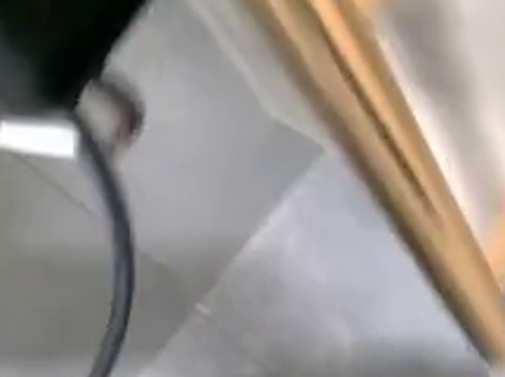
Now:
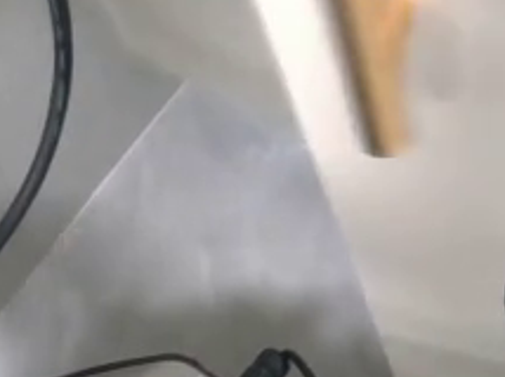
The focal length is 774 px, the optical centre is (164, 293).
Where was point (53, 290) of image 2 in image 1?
[191, 356]
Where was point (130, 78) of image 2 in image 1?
[274, 142]
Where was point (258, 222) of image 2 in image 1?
[407, 297]
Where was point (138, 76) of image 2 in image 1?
[281, 139]
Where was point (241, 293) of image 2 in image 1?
[387, 374]
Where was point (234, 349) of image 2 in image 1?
out of view
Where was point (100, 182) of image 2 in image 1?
[241, 246]
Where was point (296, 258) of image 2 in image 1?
[448, 339]
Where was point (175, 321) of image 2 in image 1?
out of view
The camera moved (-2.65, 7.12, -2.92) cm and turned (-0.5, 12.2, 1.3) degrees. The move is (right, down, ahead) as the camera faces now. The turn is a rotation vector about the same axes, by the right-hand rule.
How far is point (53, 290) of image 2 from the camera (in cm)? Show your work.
Same point in image 1: (191, 356)
Lens distortion: small
Corrected for the turn = (191, 356) rotated by (0.5, -12.2, -1.3) degrees = (26, 351)
Parallax in y = 351 - 290 = 61 px
Pixels from centre = 351 - 293 = 58 px
Depth = (focal length · move down - pixels from centre · move ahead) / parallax = (774 · 7.12 - 58 · (-2.92)) / 61 = (5510.88 - (-169.36)) / 61 = 5680.24 / 61 = 93.1 cm
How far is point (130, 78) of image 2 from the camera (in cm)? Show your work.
Same point in image 1: (274, 142)
Lens distortion: small
Corrected for the turn = (274, 142) rotated by (0.5, -12.2, -1.3) degrees = (105, 135)
Parallax in y = 135 - 78 = 57 px
Pixels from centre = 135 - 293 = -158 px
Depth = (focal length · move down - pixels from centre · move ahead) / parallax = (774 · 7.12 - (-158) · (-2.92)) / 57 = (5510.88 - 461.36) / 57 = 5049.52 / 57 = 88.6 cm
